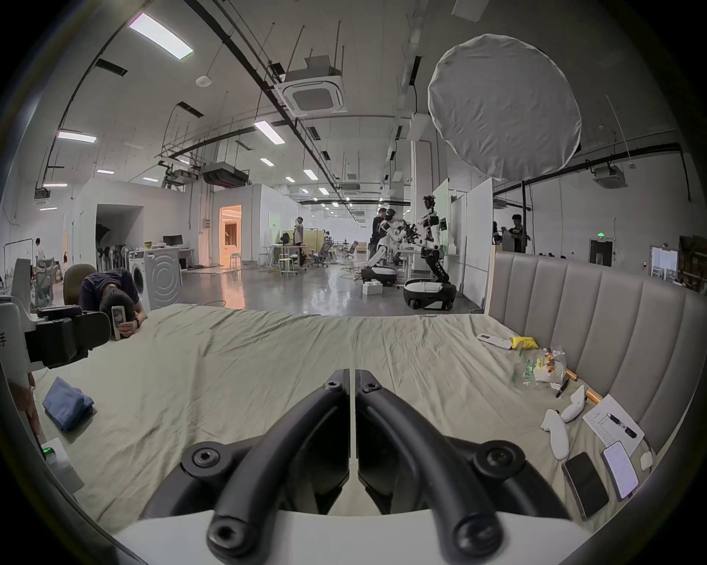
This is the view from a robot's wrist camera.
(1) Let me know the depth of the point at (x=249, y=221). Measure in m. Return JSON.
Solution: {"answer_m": 6.56}
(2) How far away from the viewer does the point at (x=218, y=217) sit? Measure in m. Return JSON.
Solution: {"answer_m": 6.44}
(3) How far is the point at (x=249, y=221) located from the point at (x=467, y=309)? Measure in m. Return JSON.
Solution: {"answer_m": 7.00}
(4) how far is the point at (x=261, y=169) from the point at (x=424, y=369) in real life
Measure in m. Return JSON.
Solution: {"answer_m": 8.45}
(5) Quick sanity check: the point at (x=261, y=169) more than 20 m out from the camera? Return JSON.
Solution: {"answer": false}
